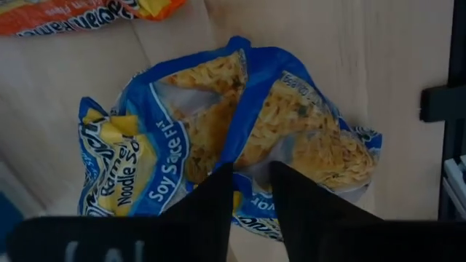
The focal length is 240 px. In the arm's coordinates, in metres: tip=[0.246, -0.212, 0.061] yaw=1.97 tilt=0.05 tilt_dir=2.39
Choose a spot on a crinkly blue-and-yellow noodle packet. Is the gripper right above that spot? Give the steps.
Crinkly blue-and-yellow noodle packet: at (218, 138)
Going straight down, the gripper lands at: (256, 174)
Error right in the picture ≈ -0.018 m
Error up in the picture ≈ 0.011 m
Picture right, in the arm's axes = (cos(yaw), sin(yaw)) = (cos(1.97), sin(1.97)) = (-0.389, 0.921)
Picture up, in the arm's axes = (-sin(yaw), cos(yaw)) = (-0.921, -0.389)
Move = error right × picture right + error up × picture up = -0.018 × (-0.389, 0.921) + 0.011 × (-0.921, -0.389) = (-0.003, -0.021) m
Goal = tip + move = (0.246, -0.212) + (-0.003, -0.021) = (0.243, -0.233) m
Length of the move = √((-0.003)² + (-0.021)²) = 0.021 m
Lined up (within 0.02 m)? 0.021 ≥ 0.02, so no
